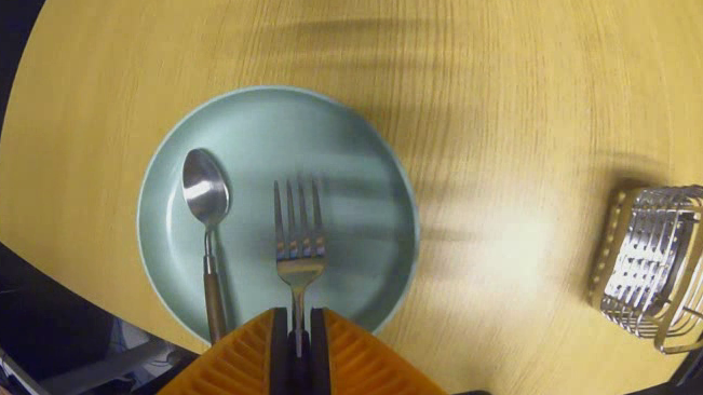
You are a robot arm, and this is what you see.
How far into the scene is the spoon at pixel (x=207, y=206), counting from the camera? About 245 millimeters
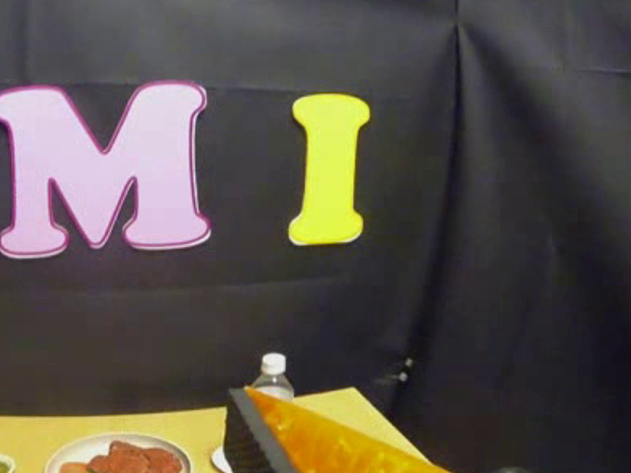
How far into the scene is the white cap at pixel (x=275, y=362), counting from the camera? About 676 millimeters
